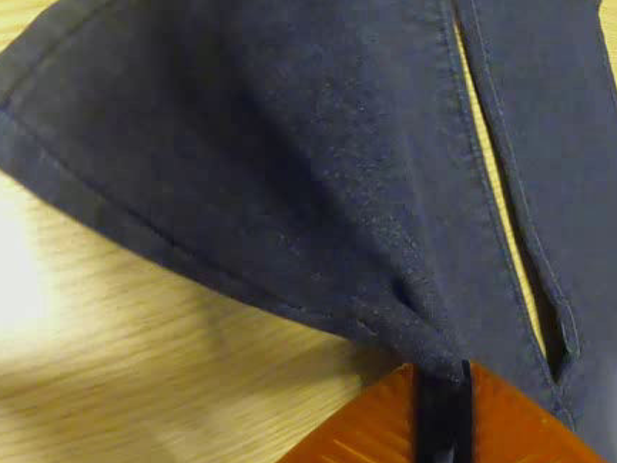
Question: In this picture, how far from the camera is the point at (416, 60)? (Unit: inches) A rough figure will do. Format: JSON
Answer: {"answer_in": 8}

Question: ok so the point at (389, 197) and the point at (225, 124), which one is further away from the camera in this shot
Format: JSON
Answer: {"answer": "point at (389, 197)"}

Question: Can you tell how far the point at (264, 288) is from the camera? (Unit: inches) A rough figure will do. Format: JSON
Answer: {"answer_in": 7}

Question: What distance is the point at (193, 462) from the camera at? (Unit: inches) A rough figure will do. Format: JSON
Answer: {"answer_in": 6}

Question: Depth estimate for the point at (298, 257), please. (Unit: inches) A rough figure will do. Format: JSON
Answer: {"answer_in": 7}

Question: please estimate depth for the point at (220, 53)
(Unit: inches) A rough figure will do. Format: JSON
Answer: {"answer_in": 6}

